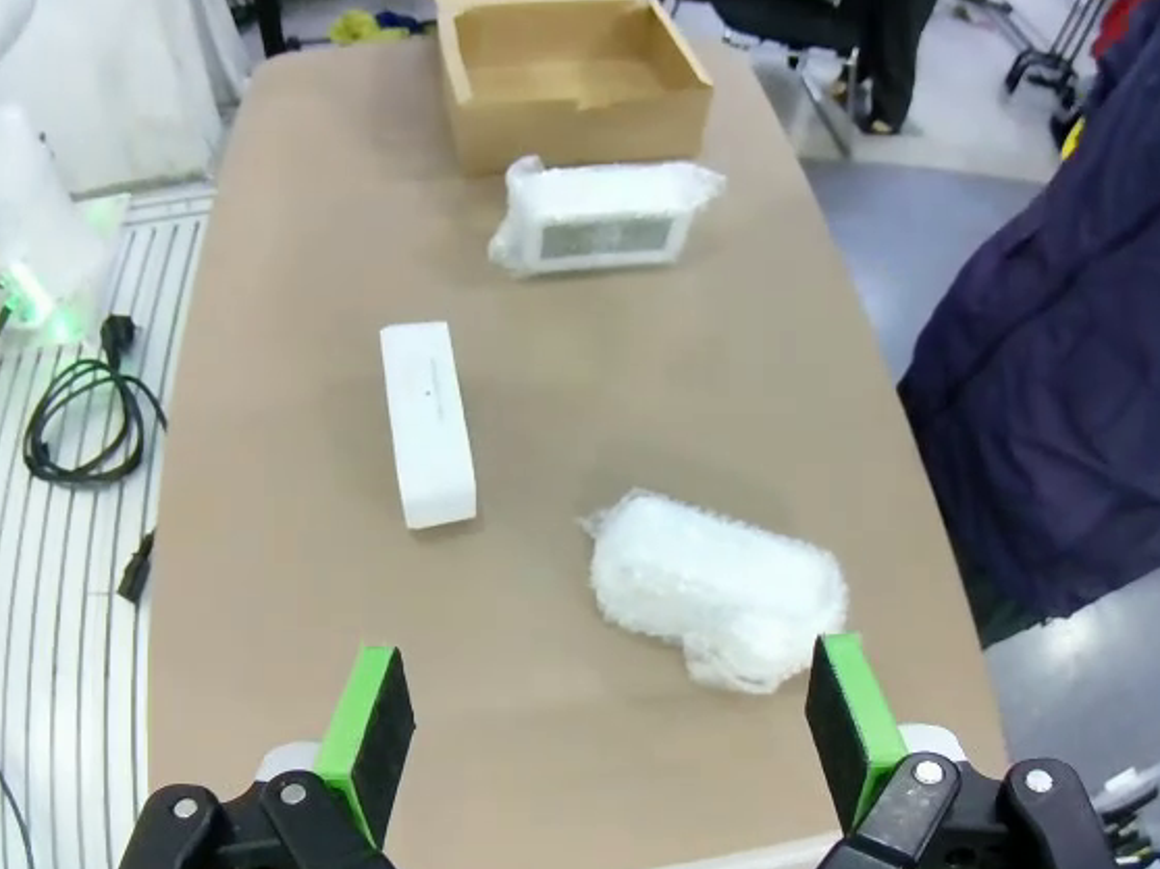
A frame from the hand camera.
Query: Width of the white block seen at x=433, y=450 please. (Unit: millimetres) A rough figure will do. Return JSON.
Result: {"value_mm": 46}
